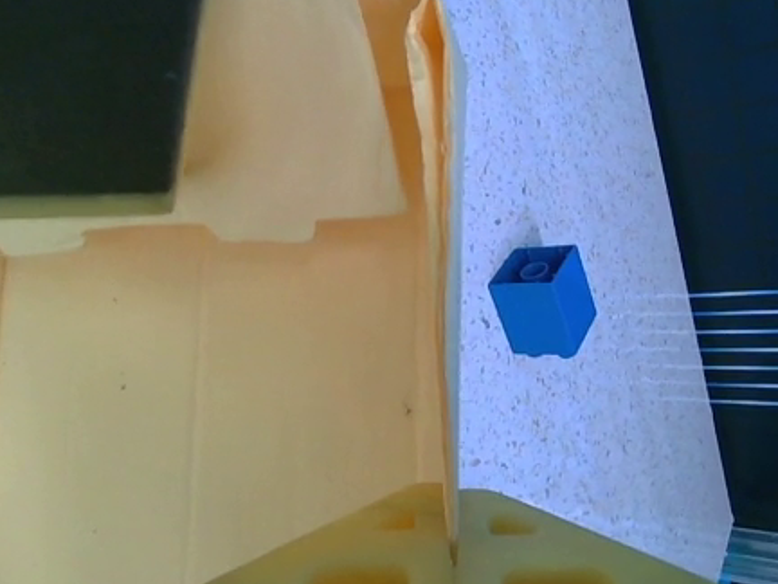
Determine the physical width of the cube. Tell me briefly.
About 4.3 centimetres.
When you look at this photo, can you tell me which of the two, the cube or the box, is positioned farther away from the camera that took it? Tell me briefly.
I think the cube.
